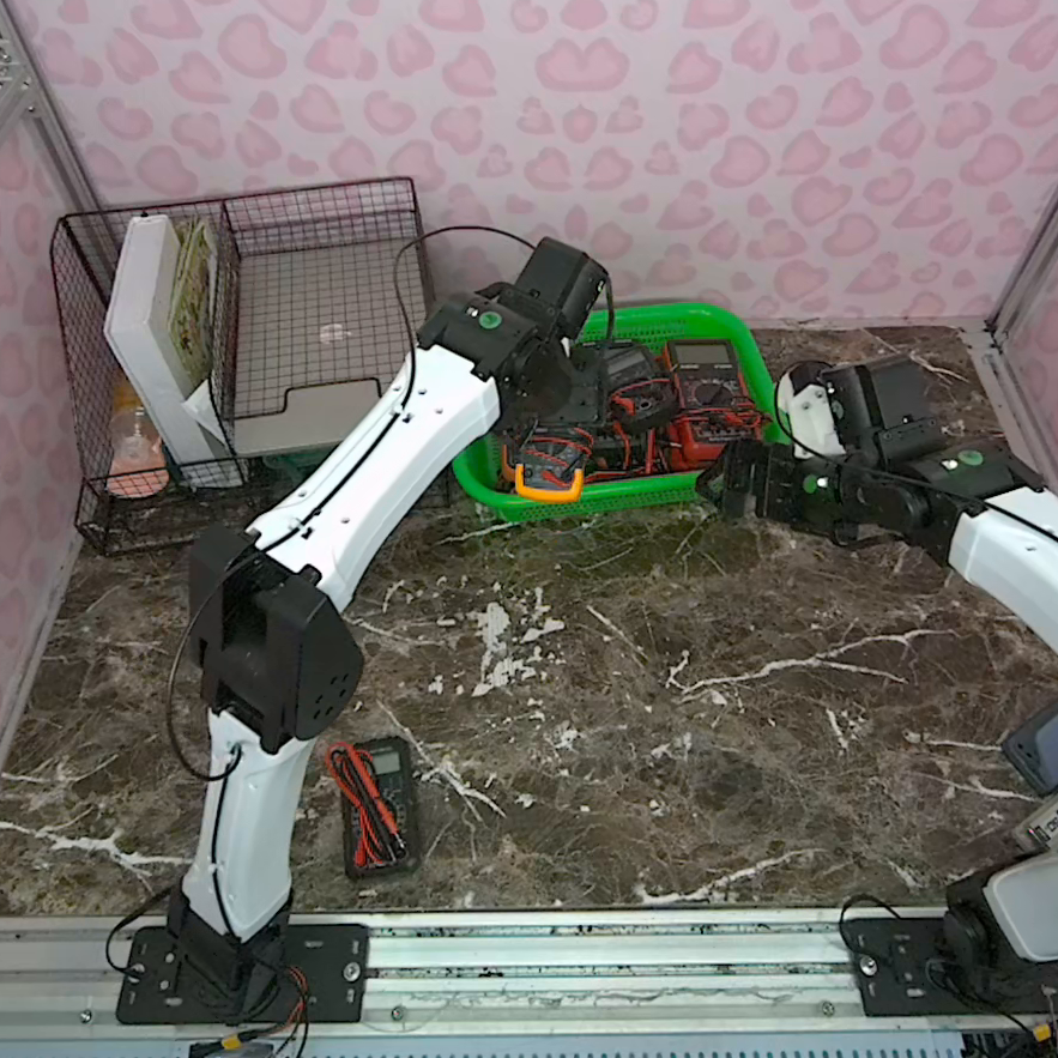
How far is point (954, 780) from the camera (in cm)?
85.0
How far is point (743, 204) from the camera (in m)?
1.125
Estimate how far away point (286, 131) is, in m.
1.038
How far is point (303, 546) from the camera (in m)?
0.523
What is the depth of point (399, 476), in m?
0.551
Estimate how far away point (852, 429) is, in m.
0.671
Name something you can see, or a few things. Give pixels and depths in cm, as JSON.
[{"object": "green multimeter", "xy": [642, 396], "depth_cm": 97.7}, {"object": "black wire basket", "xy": [193, 337], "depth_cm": 97.6}]
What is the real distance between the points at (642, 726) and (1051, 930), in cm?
37.4
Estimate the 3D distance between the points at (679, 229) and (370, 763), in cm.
72.8
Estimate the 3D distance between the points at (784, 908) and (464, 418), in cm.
55.3
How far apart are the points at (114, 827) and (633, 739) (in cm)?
49.3
